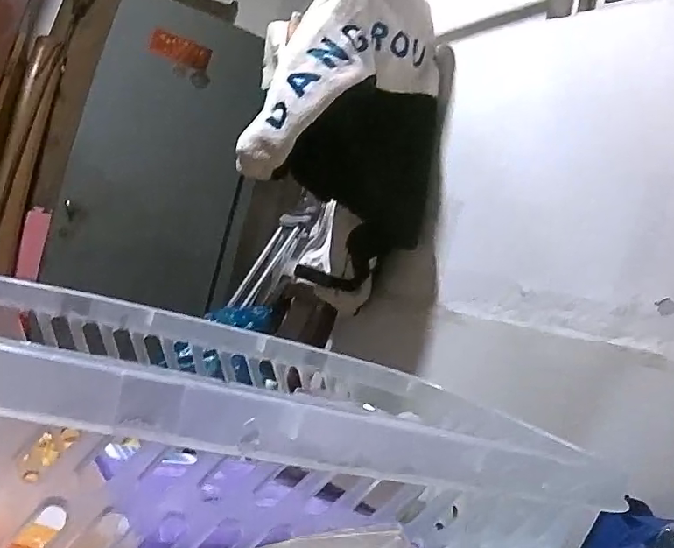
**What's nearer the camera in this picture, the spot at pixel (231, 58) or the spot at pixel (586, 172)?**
spot at pixel (586, 172)

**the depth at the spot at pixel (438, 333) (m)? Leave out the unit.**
1.38

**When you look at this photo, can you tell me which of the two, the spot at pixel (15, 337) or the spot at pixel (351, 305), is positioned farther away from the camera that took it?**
spot at pixel (351, 305)

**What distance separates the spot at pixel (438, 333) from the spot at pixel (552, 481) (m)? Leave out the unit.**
1.17

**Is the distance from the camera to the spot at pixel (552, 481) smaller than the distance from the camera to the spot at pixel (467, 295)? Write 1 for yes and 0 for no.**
1

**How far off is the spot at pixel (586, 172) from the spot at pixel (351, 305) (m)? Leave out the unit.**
0.69

